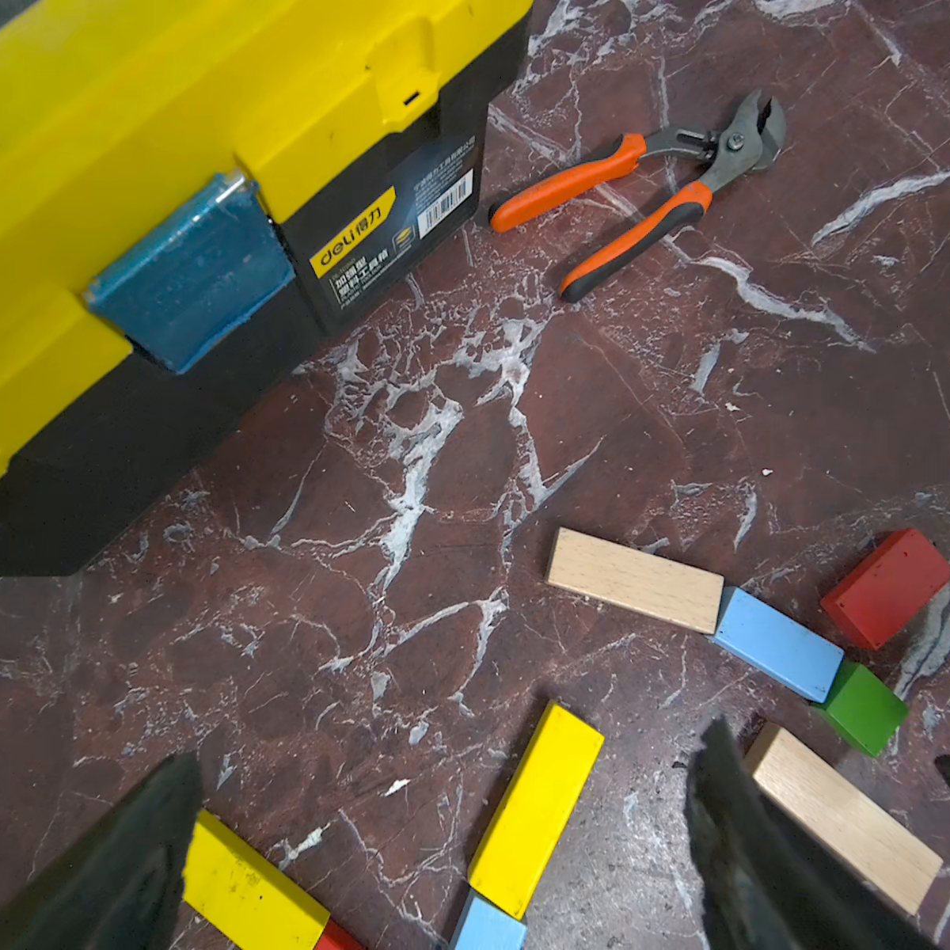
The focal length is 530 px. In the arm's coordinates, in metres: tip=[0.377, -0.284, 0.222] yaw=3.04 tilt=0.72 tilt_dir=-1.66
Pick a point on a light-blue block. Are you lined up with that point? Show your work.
Light-blue block: at (760, 635)
Where the gripper would land, going straight down: (445, 667)
Offset right in the picture ≈ 0.165 m
Offset up in the picture ≈ 0.016 m
Picture right, in the arm's axes = (cos(yaw), sin(yaw)) = (cos(3.04), sin(3.04)) = (-0.995, 0.101)
Picture up, in the arm's axes = (-sin(yaw), cos(yaw)) = (-0.101, -0.995)
Move = offset right * picture right + offset up * picture up = 0.165 * (-0.995, 0.101) + 0.016 * (-0.101, -0.995) = (-0.166, 0.001) m
Goal = tip + move = (0.377, -0.284) + (-0.166, 0.001) = (0.211, -0.283) m
Distance to move = sqrt((-0.166)^2 + 0.001^2) = 0.166 m
Lined up (within 0.02 m)? 0.166 >= 0.02, so no
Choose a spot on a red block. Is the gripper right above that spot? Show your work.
Red block: at (881, 595)
Where the gripper would land, going straight down: (445, 667)
Offset right in the picture ≈ 0.231 m
Offset up in the picture ≈ 0.035 m
Picture right, in the arm's axes = (cos(yaw), sin(yaw)) = (cos(3.04), sin(3.04)) = (-0.995, 0.101)
Picture up, in the arm's axes = (-sin(yaw), cos(yaw)) = (-0.101, -0.995)
Move = offset right * picture right + offset up * picture up = 0.231 * (-0.995, 0.101) + 0.035 * (-0.101, -0.995) = (-0.233, -0.011) m
Goal = tip + move = (0.377, -0.284) + (-0.233, -0.011) = (0.144, -0.295) m
Distance to move = sqrt((-0.233)^2 + (-0.011)^2) = 0.233 m
Lined up (within 0.02 m)? 0.233 >= 0.02, so no
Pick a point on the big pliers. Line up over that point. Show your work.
Big pliers: at (739, 150)
Where the gripper would land, going straight down: (445, 667)
Offset right in the picture ≈ 0.188 m
Offset up in the picture ≈ 0.294 m
Picture right, in the arm's axes = (cos(yaw), sin(yaw)) = (cos(3.04), sin(3.04)) = (-0.995, 0.101)
Picture up, in the arm's axes = (-sin(yaw), cos(yaw)) = (-0.101, -0.995)
Move = offset right * picture right + offset up * picture up = 0.188 * (-0.995, 0.101) + 0.294 * (-0.101, -0.995) = (-0.217, -0.274) m
Goal = tip + move = (0.377, -0.284) + (-0.217, -0.274) = (0.160, -0.558) m
Distance to move = sqrt((-0.217)^2 + (-0.274)^2) = 0.350 m
Lined up already (within 0.02 m)? 0.350 >= 0.02, so no
